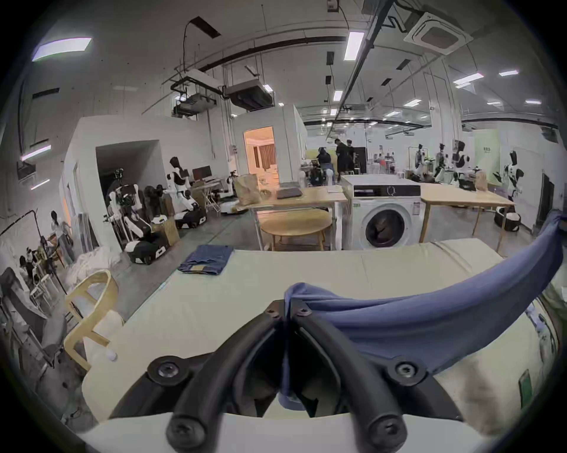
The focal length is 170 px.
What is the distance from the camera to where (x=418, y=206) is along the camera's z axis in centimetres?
104.3

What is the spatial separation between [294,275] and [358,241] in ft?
2.54

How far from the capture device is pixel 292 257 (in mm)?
867

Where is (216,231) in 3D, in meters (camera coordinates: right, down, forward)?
(-1.226, 0.078, 2.900)

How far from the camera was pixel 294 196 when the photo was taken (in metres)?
1.42

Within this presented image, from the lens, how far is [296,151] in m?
5.57

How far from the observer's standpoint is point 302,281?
67.8 centimetres

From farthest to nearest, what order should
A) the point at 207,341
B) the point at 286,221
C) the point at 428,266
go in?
the point at 286,221 → the point at 428,266 → the point at 207,341

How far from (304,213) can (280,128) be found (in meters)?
4.78

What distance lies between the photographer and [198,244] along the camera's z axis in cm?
247.3

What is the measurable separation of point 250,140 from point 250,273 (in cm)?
635.5

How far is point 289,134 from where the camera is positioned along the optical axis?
5353 millimetres

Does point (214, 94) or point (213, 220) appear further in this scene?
point (214, 94)

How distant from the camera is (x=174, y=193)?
2.98m

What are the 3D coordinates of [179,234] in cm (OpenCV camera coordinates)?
(-205.7, 15.0, 293.0)

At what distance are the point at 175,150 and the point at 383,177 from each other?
5.16 meters

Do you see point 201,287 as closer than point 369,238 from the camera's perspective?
Yes

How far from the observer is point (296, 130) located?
528.1 centimetres

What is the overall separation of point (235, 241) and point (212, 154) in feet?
14.43

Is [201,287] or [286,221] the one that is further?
[286,221]

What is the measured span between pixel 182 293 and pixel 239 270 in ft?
0.98

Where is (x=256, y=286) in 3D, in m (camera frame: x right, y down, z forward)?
(-0.115, 0.252, 0.673)

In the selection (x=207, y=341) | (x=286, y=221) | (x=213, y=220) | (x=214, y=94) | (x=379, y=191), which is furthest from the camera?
(x=214, y=94)
